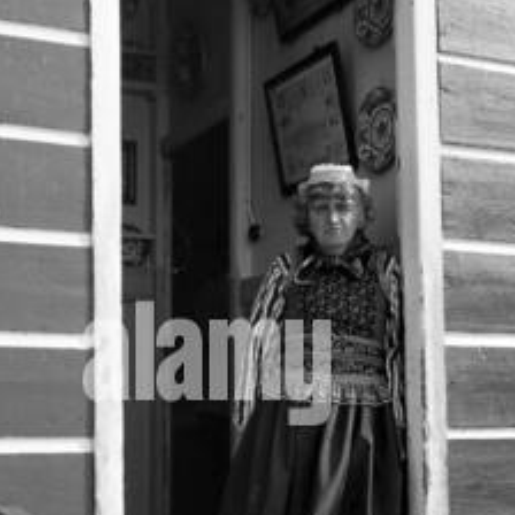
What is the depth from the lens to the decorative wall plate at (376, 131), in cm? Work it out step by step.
Edge pixels: (376, 86), (376, 175)
Actual span across the line of sight ~ 27.9 cm
Span in the image = 175 - 86 = 89 px
Focal length ~ 1090 px
Distance from the camera = focal length * actual span / span in the image = 1090 * 27.9 / 89 = 341.7 cm
